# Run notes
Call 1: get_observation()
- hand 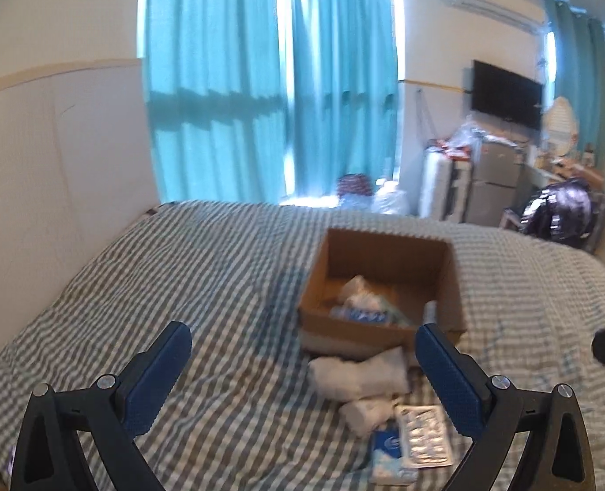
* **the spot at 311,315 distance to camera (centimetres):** 32.1
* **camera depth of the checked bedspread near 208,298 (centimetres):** 45.8
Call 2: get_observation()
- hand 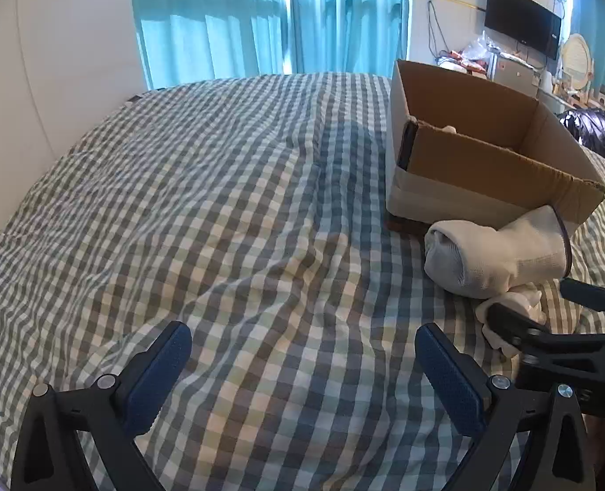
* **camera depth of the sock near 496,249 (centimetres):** 14.5
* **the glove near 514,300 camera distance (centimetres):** 14.2
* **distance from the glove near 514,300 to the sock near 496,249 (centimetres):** 4.0
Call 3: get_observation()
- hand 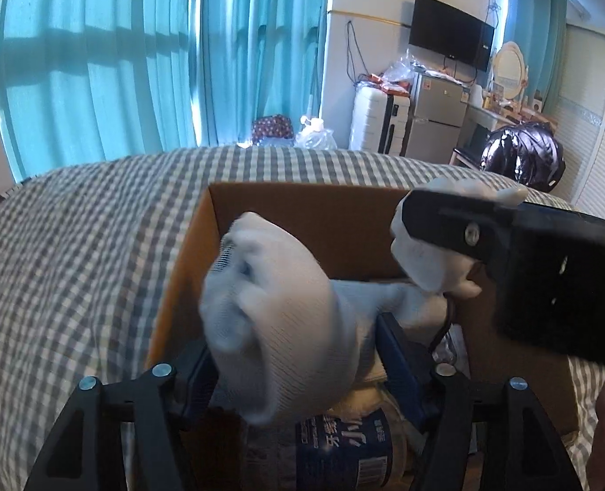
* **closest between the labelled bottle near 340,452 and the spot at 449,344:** labelled bottle near 340,452
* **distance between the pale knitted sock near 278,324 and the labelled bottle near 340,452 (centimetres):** 8.8
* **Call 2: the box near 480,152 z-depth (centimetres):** 15.0
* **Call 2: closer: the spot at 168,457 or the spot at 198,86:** spot at 168,457
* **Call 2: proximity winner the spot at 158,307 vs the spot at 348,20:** spot at 158,307
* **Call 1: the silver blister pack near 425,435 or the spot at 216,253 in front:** silver blister pack near 425,435
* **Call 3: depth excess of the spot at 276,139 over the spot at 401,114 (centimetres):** 33.0
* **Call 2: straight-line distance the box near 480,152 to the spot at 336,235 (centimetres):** 13.0
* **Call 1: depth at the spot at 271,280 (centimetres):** 49.6
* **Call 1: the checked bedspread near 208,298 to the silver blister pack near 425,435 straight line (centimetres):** 40.6
